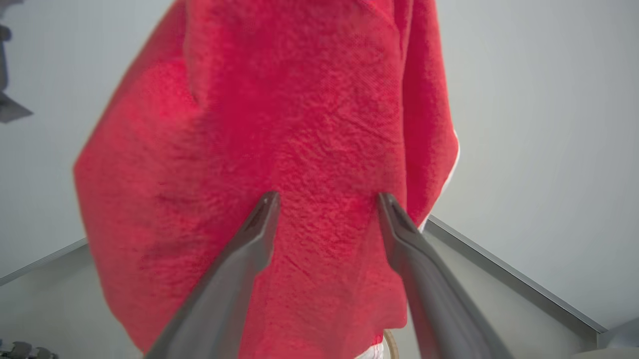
Input: How much further away from here is the point at (570, 279) than the point at (101, 74), in cm? Use a full sentence.
Output: From the viewpoint, the point at (570, 279) is farther than the point at (101, 74) by approximately 12.0 cm.
Input: checking depth order, the point at (535, 270) or the point at (581, 221) nearer the camera? Use a full sentence.
Output: Weighing the point at (535, 270) against the point at (581, 221) for camera distance, the nearer is the point at (581, 221).
Input: How much distance separates the camera from the point at (548, 329), in cm? Use a full sentence.
Output: Along the camera's viewing axis, the point at (548, 329) is 54.9 cm out.
Input: Is the point at (535, 155) nearer than 90 cm to the camera or not?
Output: Yes
